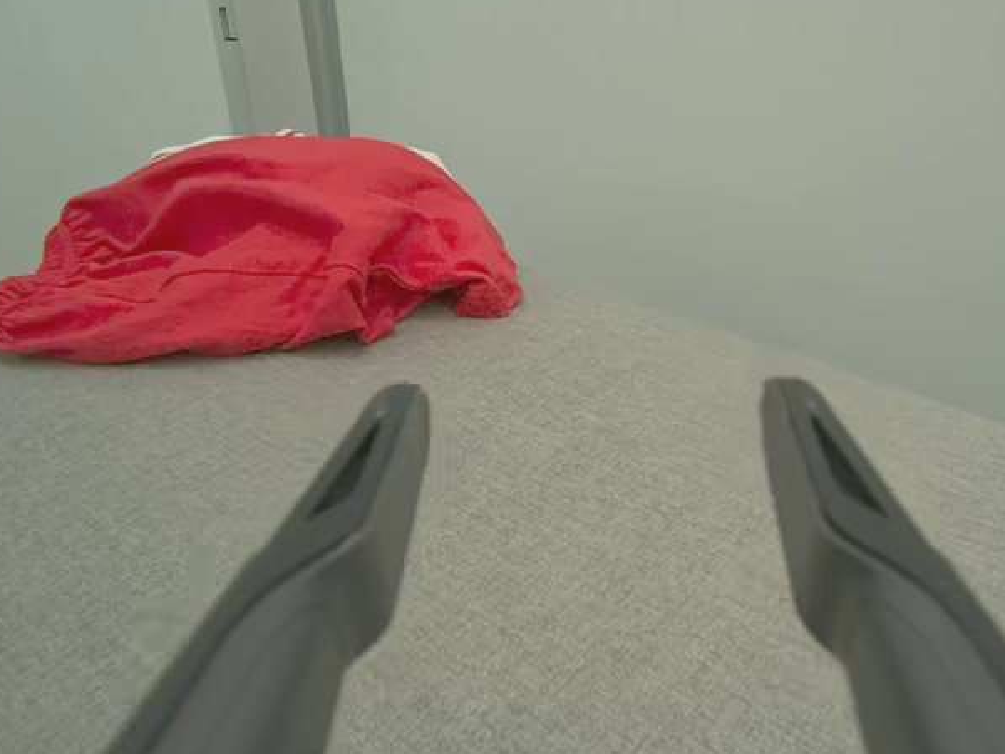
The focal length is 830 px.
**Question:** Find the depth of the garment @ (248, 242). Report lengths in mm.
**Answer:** I'd estimate 417 mm.

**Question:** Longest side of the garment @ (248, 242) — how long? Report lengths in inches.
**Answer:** Roughly 10.0 in.

